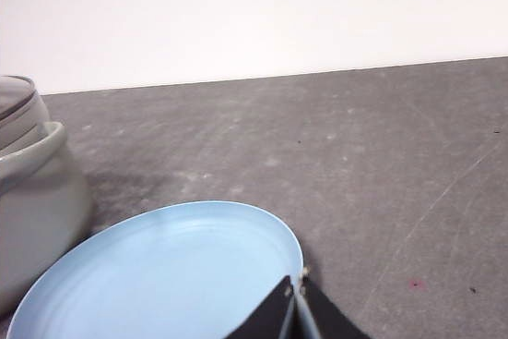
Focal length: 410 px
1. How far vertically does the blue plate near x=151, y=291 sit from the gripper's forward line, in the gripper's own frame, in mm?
Down by 102 millimeters.
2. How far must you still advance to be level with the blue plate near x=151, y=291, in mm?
155 millimeters.
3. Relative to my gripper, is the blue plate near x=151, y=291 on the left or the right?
Left.
